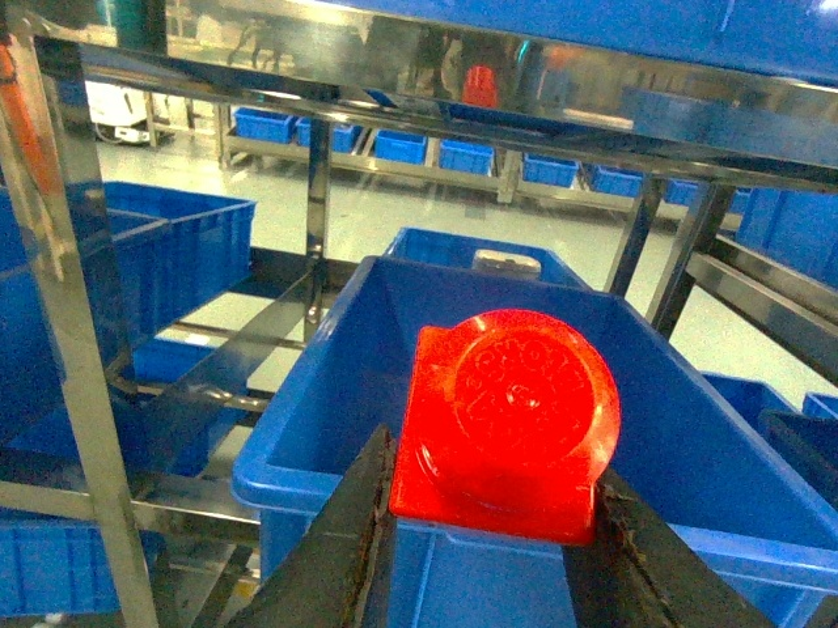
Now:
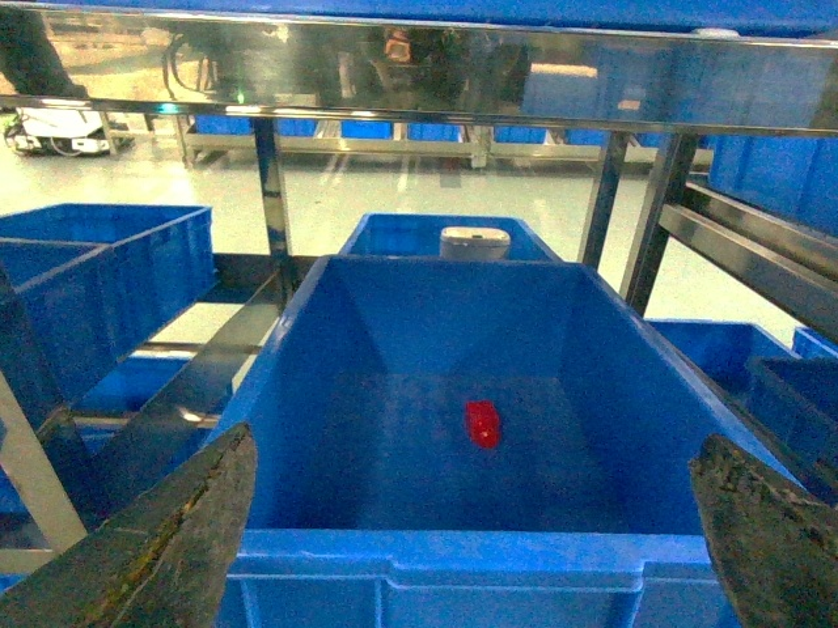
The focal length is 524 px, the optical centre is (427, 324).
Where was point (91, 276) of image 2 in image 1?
[148, 247]
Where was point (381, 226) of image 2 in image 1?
[416, 241]
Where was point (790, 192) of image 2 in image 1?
[817, 255]
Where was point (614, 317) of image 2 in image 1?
[646, 345]
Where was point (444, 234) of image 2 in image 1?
[478, 255]
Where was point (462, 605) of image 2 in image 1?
[511, 570]
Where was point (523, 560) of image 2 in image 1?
hidden
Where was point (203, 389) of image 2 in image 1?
[231, 372]
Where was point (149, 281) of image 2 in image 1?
[193, 262]
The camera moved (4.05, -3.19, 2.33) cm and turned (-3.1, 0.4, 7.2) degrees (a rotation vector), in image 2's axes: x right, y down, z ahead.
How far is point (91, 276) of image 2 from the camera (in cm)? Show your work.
Same point in image 1: (148, 247)
Lens distortion: small
Without the rotation = (148, 247) rotated by (3.1, -0.4, -7.2) degrees = (132, 254)
Disparity in x = 132 - 91 = 41 px
Pixels from centre = 132 - 427 = -295 px
Depth = (focal length × move right - pixels from centre × move ahead) / disparity = (524 × 4.05 - (-295) × 2.33) / 41 = (2122.2 - (-687.35)) / 41 = 2809.55 / 41 = 68.5 cm
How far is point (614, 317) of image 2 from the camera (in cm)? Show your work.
Same point in image 1: (646, 345)
Lens distortion: small
Without the rotation = (646, 345) rotated by (3.1, -0.4, -7.2) degrees = (641, 289)
Disparity in y = 289 - 317 = -28 px
Pixels from centre = 289 - 324 = -35 px
Depth = (focal length × move down - pixels from centre × move ahead) / disparity = (524 × (-3.19) - (-35) × 2.33) / (-28) = (-1671.56 - (-81.55)) / (-28) = -1590.01 / (-28) = 56.8 cm
